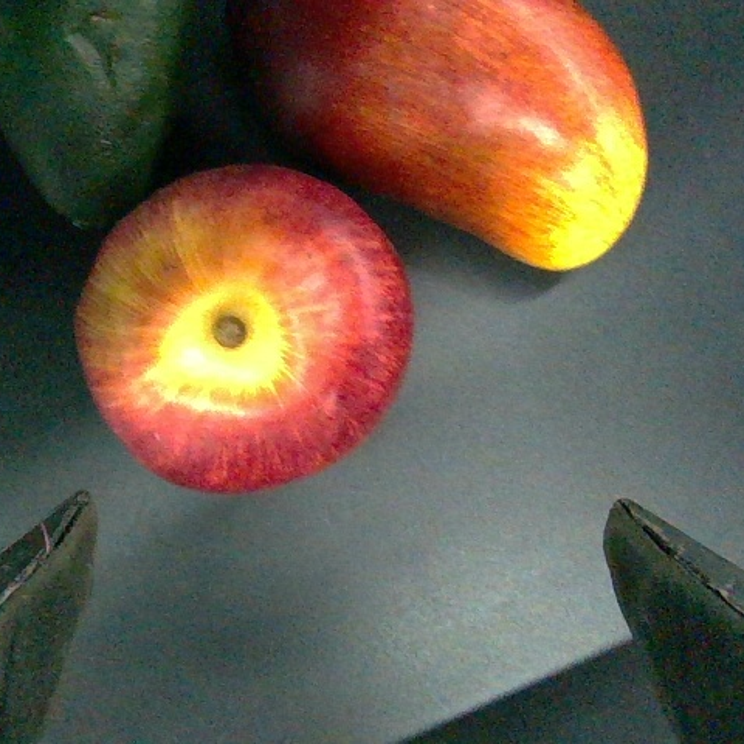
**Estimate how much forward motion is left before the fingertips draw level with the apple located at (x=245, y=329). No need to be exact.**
approx. 4 cm

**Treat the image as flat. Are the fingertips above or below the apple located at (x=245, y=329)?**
below

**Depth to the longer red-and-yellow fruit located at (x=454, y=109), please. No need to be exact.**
approx. 14 cm

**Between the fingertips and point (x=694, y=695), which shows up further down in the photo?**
point (x=694, y=695)

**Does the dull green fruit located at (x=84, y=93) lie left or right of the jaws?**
left

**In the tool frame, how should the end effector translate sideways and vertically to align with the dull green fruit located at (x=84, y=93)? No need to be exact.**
left by 6 cm, up by 6 cm

